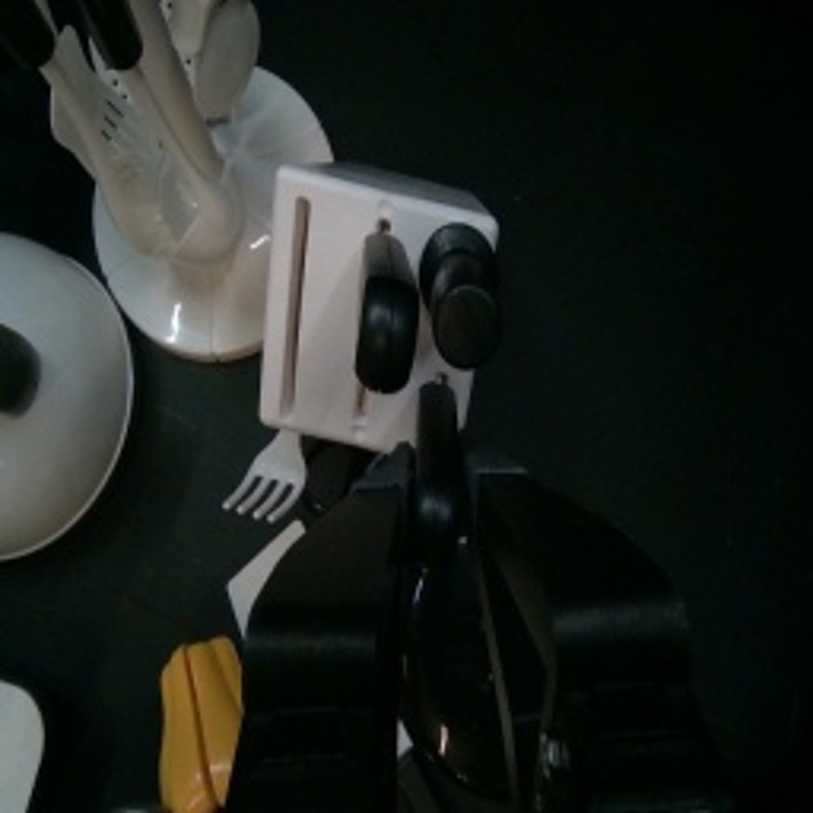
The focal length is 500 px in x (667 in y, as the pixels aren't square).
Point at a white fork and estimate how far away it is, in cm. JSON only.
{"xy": [274, 484], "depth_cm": 18.4}
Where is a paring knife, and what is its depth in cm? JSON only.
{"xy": [430, 471], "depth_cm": 12.0}
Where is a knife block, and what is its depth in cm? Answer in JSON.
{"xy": [331, 223], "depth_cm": 14.6}
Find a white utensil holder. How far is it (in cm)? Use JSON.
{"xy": [182, 312], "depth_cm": 25.9}
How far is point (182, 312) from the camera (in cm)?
25.9
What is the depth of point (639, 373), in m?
0.270
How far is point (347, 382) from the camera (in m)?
0.160
